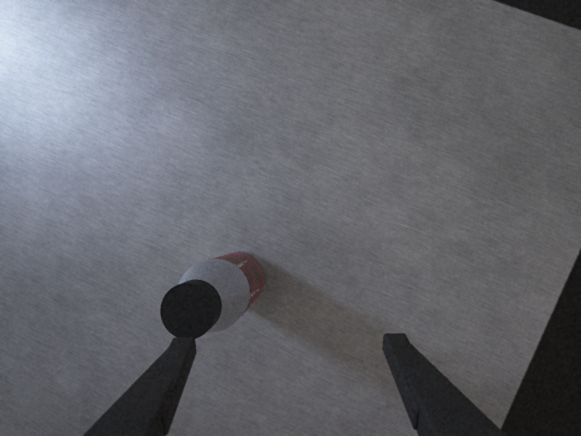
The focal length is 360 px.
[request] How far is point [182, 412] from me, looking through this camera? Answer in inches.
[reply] 12.6 inches.
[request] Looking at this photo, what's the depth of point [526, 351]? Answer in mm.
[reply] 293 millimeters.
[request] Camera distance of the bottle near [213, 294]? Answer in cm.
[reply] 19.4 centimeters.
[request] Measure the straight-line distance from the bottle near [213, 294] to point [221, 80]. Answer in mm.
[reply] 210 millimeters.
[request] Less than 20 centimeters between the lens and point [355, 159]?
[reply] Nope.
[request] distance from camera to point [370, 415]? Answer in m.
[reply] 0.304 meters.
